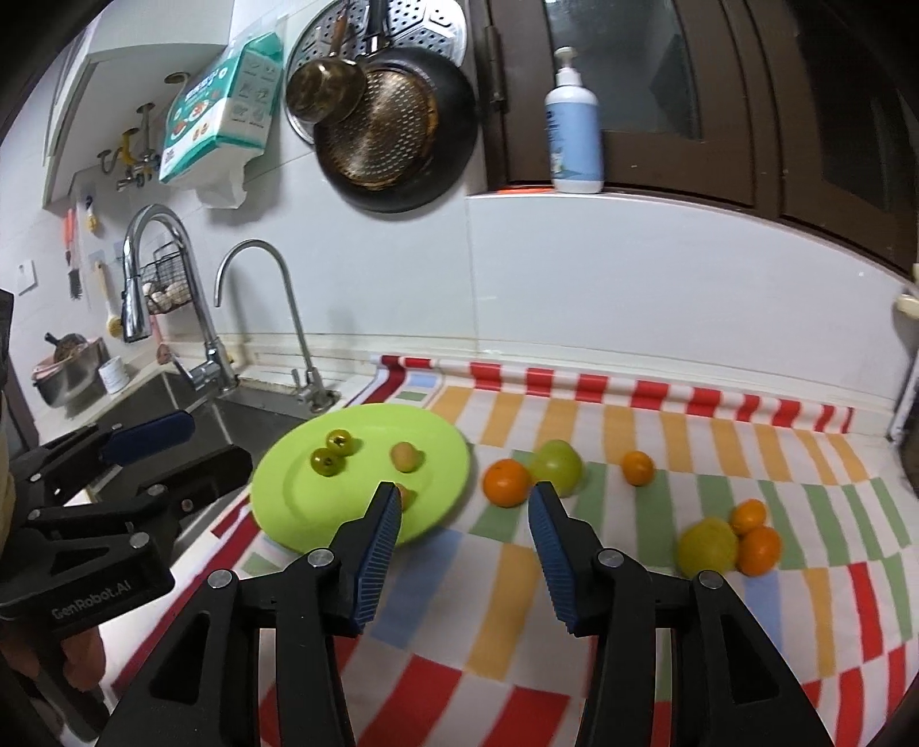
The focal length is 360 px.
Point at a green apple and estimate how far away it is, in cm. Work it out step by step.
Pixel: (557, 466)
Opposite edges: (537, 449), (578, 487)
Size in the image = √((578 - 537)² + (487 - 449)²) = 56 px
True size ≈ 4.8 cm
Depth = focal length · true size / size in the image = 360 · 4.8 / 56 = 30.9 cm
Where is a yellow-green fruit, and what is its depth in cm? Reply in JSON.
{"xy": [706, 545], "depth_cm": 18.8}
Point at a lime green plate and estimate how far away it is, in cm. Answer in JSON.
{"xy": [275, 489], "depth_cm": 30.6}
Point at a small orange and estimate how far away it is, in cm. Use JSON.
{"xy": [638, 467], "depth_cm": 29.0}
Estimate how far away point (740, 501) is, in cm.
25.4
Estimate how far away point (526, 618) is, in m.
0.204
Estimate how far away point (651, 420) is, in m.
0.379
